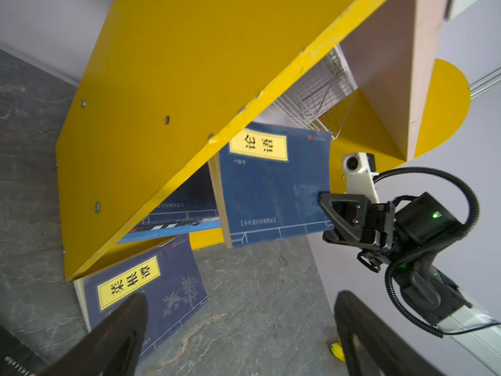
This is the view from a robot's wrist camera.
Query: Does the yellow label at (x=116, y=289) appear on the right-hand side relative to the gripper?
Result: No.
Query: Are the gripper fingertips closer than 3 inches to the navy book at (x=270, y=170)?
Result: No.
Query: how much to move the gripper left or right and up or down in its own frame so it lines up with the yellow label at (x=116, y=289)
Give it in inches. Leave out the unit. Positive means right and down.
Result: -6.4, 6.2
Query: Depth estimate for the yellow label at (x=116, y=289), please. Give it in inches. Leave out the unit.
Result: 11.2
